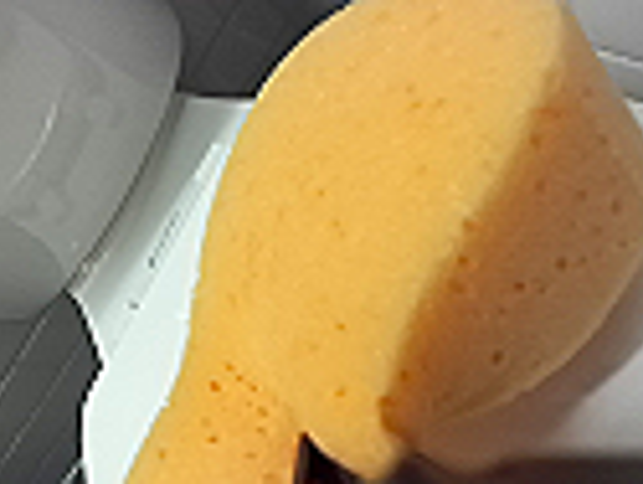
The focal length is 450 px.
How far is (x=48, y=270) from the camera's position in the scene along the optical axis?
0.373 meters

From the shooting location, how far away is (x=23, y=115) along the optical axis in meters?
0.299

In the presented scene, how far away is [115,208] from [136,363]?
0.153 metres

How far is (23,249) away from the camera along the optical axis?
34.8 cm

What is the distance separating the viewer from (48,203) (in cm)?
33.9

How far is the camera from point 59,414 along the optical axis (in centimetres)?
71.7

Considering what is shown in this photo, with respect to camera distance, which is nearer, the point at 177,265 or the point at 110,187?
the point at 177,265

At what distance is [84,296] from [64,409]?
46.1cm

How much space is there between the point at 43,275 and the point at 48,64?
7.12 inches

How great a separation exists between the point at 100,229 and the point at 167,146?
94 millimetres

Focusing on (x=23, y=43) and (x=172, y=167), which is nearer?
(x=23, y=43)

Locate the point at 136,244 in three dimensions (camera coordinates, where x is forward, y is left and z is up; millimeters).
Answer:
(369, 158, -2)

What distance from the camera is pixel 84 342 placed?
67.8 cm

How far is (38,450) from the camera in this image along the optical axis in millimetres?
730

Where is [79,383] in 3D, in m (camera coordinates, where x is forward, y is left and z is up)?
(0.711, 0.405, -0.238)

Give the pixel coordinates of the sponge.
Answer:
(403,244)

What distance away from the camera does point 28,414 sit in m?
0.675
